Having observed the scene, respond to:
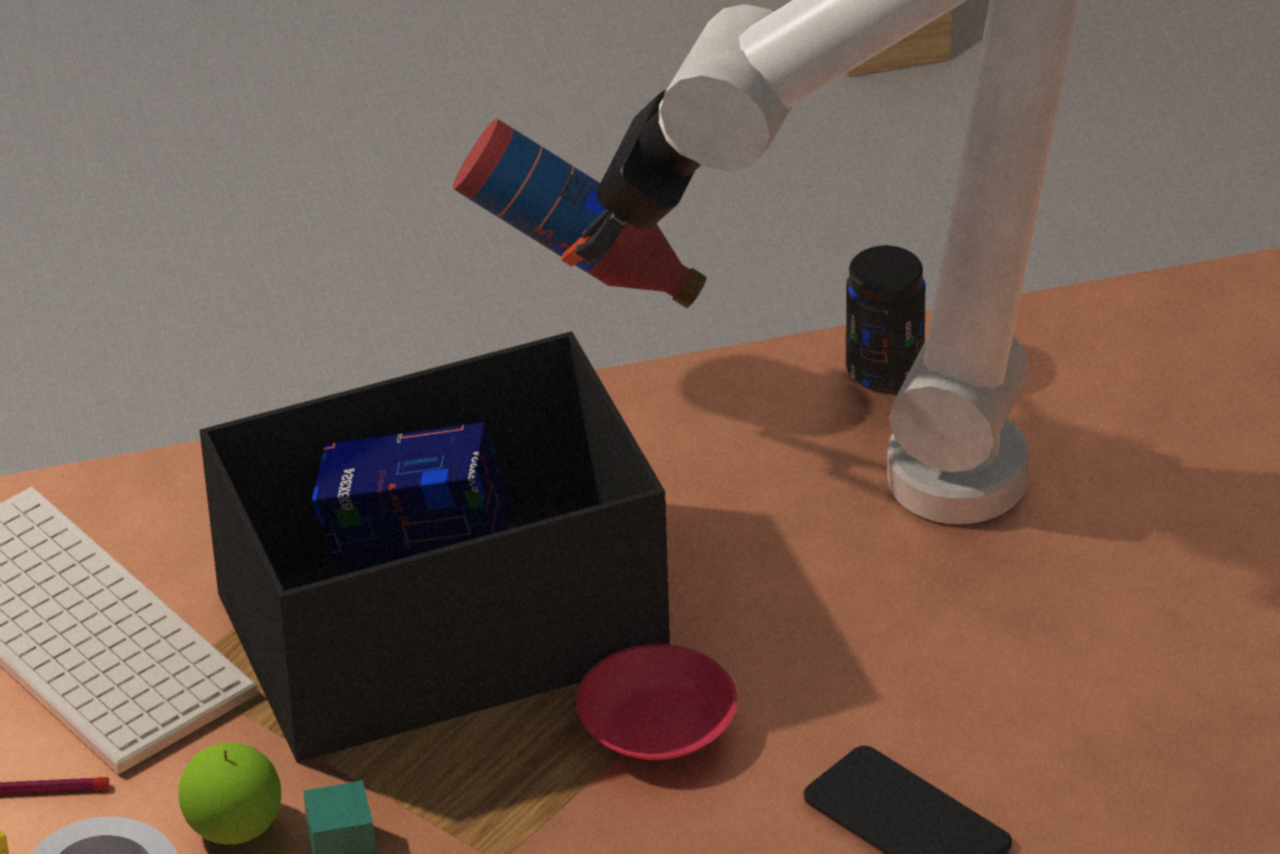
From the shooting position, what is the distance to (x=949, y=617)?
3759mm

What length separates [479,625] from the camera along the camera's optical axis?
11.938 feet

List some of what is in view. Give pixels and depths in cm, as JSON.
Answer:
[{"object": "bowl", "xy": [656, 701], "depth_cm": 369.2}, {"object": "bottle", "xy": [566, 212], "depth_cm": 381.3}]

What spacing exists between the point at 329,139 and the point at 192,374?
44.3cm

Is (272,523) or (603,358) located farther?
(603,358)

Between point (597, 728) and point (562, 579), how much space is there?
11.7 cm

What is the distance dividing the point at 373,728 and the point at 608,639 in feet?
0.625

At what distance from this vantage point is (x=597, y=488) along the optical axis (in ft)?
12.454

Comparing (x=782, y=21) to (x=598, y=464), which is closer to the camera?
(x=782, y=21)

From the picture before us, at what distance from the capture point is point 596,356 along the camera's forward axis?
5.451 meters

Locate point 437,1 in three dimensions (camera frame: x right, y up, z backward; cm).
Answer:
(-24.7, 51.9, -596.3)

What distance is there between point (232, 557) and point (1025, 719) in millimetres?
610

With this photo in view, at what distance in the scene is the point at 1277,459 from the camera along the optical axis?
3887 mm

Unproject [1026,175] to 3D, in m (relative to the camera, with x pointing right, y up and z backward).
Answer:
(0.287, 0.186, -3.625)

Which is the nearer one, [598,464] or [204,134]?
[598,464]

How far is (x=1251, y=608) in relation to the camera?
3758 mm

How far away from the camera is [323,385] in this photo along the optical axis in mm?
5426

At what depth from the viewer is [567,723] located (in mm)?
3683
